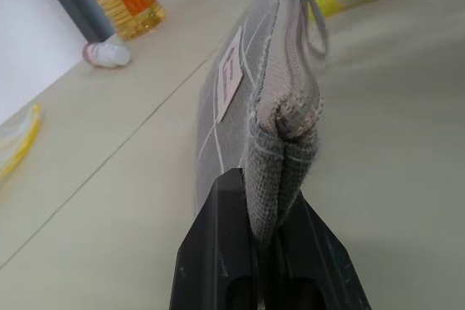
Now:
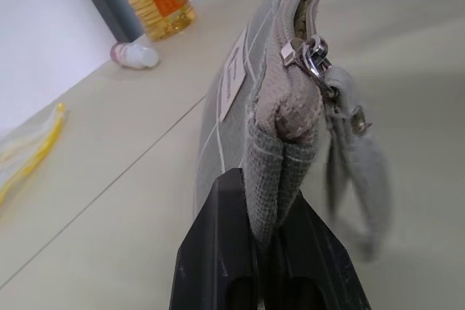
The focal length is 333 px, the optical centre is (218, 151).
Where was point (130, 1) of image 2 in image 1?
[98, 1]
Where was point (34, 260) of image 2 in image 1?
[23, 248]
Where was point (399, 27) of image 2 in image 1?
[344, 20]
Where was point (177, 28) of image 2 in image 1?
[147, 27]
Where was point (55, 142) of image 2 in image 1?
[33, 142]
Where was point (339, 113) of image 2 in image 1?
moved
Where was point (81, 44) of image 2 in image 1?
[52, 46]
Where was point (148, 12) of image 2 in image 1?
[117, 11]
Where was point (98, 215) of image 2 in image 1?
[81, 203]
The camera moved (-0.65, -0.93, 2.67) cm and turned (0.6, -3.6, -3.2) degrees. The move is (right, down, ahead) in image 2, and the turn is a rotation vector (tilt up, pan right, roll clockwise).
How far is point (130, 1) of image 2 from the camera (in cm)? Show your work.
Match in image 1: (98, 1)
Lens distortion: small
With the camera's turn undone = (98, 1) rotated by (-0.6, 3.6, 3.2) degrees = (130, 2)
Disparity in y = 2 - 1 = 1 px, too small to triangulate
Depth by eye: about 54.9 cm
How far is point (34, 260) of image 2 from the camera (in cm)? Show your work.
Match in image 1: (23, 248)
Lens distortion: small
With the camera's turn undone = (23, 248) rotated by (-0.6, 3.6, 3.2) degrees = (45, 238)
Disparity in y = 238 - 260 = -22 px
Pixels from centre = 238 - 151 = 87 px
Depth = (focal length * move down - pixels from centre * move ahead) / disparity = (333 * (-0.93) - 87 * 2.67) / (-22) = (-309.69 - 232.29) / (-22) = -541.98 / (-22) = 24.6 cm
